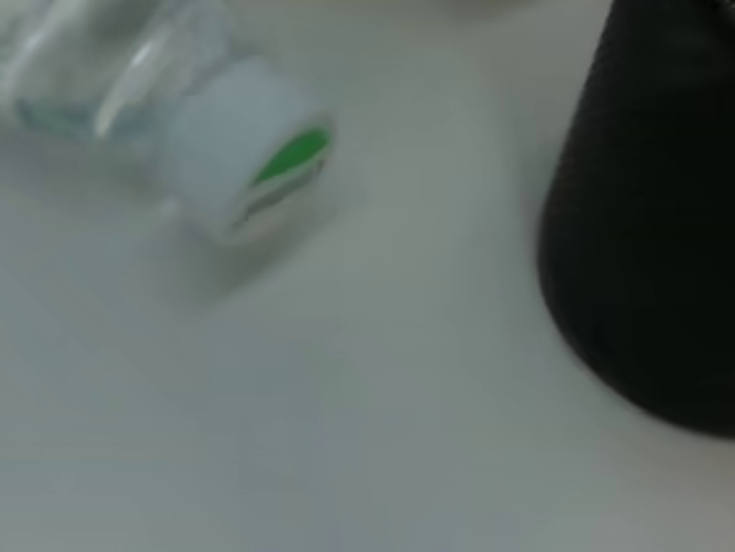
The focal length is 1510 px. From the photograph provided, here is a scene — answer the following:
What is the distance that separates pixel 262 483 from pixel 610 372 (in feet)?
0.230

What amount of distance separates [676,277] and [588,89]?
39 mm

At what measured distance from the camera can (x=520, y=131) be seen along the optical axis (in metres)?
0.324

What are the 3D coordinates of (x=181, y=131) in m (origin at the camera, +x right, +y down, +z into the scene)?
(-0.034, -0.026, 0.276)

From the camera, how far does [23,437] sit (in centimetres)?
28.2

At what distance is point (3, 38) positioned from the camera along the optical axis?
281 millimetres

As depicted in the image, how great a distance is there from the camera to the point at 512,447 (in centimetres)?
28.8

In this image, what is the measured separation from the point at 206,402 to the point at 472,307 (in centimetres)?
5.6

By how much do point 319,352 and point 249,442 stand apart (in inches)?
0.92

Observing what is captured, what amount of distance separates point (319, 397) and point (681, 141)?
0.089m

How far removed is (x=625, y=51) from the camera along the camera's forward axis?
0.247 meters

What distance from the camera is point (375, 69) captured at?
0.329 m

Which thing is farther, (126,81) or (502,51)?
(502,51)

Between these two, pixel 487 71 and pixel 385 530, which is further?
pixel 487 71

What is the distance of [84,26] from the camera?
279 mm

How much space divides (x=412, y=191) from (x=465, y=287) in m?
0.024

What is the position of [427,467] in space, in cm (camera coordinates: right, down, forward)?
(1.1, 3.6, 28.5)

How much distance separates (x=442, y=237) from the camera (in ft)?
1.016

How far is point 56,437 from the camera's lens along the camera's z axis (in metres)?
0.282

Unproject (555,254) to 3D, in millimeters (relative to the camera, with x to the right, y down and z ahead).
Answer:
(36, -4, 296)

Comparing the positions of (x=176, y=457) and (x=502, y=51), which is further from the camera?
(x=502, y=51)
